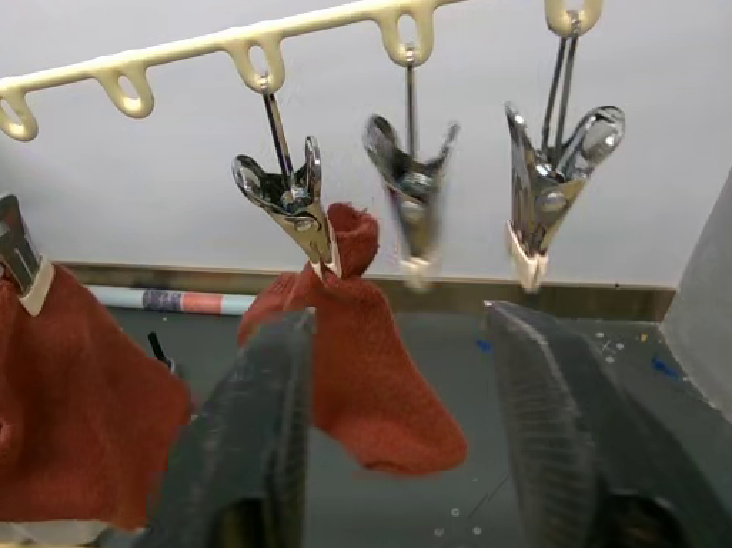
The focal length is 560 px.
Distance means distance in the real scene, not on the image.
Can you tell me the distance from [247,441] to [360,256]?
0.190 m

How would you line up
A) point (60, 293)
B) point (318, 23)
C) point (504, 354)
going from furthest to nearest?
point (60, 293), point (318, 23), point (504, 354)

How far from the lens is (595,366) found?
79 mm

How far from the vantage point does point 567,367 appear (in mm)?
76

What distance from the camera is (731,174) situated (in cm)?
93.6

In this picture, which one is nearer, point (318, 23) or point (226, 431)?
point (226, 431)

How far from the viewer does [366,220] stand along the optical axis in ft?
0.826

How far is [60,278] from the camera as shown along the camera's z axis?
0.815ft

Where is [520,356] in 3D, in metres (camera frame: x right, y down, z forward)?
(0.023, 0.012, 0.086)

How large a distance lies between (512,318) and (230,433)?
0.049 meters

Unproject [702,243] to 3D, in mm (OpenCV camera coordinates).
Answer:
(629, -57, 1051)

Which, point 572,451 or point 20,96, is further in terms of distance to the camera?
point 20,96

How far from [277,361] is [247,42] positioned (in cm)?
11.9

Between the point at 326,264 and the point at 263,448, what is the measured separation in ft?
0.609

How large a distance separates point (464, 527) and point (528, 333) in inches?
34.83

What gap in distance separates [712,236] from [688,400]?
0.299 meters

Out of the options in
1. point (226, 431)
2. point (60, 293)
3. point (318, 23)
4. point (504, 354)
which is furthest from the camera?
point (60, 293)

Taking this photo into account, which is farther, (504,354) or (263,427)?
(504,354)

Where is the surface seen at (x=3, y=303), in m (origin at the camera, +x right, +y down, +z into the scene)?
(-0.144, 0.012, 0.216)

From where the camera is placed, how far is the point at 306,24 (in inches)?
6.26

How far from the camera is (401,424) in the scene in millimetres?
287

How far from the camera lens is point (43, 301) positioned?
0.238 meters

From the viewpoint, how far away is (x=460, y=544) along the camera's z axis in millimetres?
857
